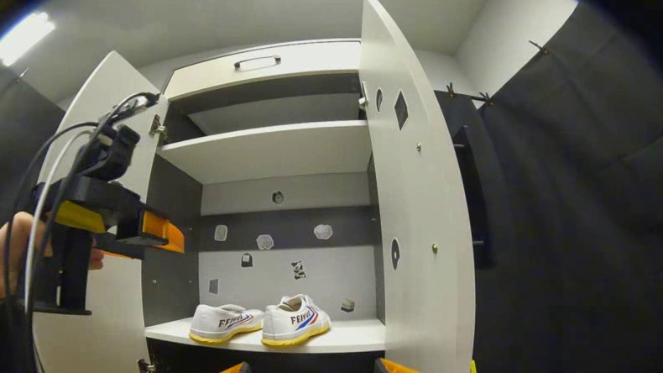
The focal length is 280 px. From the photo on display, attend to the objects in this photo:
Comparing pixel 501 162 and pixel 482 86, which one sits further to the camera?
pixel 482 86

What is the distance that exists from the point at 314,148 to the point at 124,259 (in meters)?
0.493

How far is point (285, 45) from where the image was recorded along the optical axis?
65.2 cm

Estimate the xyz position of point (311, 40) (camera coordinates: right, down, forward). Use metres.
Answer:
(-0.043, -0.477, 0.662)

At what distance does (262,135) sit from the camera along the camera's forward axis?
55.9 cm

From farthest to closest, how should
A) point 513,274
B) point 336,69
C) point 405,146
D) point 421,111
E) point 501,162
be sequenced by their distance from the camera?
1. point 501,162
2. point 513,274
3. point 336,69
4. point 405,146
5. point 421,111

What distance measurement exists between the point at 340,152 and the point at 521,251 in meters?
0.769

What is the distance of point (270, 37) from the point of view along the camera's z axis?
1940 millimetres

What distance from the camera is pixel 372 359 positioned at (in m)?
0.545

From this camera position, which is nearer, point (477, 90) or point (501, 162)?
point (501, 162)

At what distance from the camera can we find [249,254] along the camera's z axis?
70.0 centimetres

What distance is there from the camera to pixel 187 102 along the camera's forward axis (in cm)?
61.4

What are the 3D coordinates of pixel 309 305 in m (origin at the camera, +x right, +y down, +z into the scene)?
(-0.039, 0.246, 0.448)

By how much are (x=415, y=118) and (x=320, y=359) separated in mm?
652

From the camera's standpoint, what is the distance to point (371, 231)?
0.721 metres

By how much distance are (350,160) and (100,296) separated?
664 mm

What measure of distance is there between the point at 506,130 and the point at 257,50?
3.353 ft

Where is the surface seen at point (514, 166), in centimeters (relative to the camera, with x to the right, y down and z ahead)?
(74.5, -13.4, 92.5)

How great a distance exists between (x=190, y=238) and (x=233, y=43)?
209.2cm

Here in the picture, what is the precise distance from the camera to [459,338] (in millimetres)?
143

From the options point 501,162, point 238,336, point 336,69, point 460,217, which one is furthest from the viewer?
point 501,162

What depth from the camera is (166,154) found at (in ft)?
1.851

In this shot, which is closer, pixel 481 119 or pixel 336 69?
pixel 336 69
